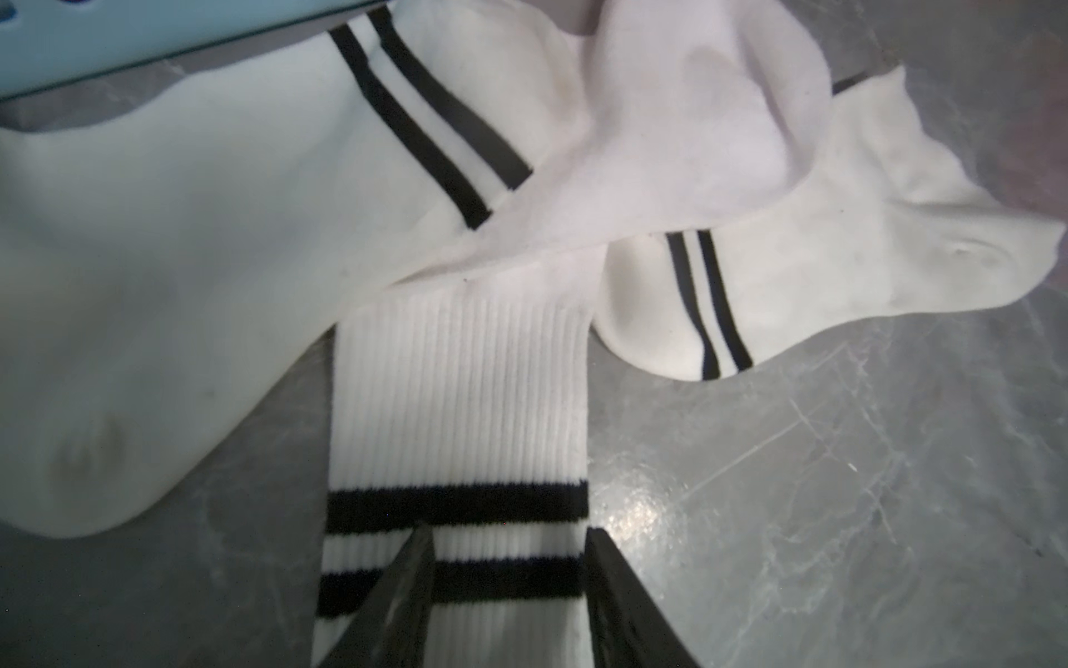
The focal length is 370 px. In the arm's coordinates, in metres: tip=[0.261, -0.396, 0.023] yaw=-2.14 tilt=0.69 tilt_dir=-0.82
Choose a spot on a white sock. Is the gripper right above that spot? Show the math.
White sock: at (458, 439)
Going straight down, the gripper lands at: (512, 539)
Gap right in the image ~ -0.016 m
Gap up in the image ~ 0.024 m
Image right, in the arm's axes = (cos(yaw), sin(yaw)) = (cos(-2.14), sin(-2.14)) = (-0.539, -0.842)
Image up, in the arm's axes = (-sin(yaw), cos(yaw)) = (0.842, -0.539)
Move = gap right * image right + gap up * image up = -0.016 * (-0.539, -0.842) + 0.024 * (0.842, -0.539) = (0.029, 0.001) m
Goal = tip + move = (0.261, -0.396) + (0.029, 0.001) = (0.290, -0.395) m
Distance to move = sqrt(0.029**2 + 0.001**2) = 0.029 m
Lined up (within 0.02 m)? 0.029 >= 0.02, so no
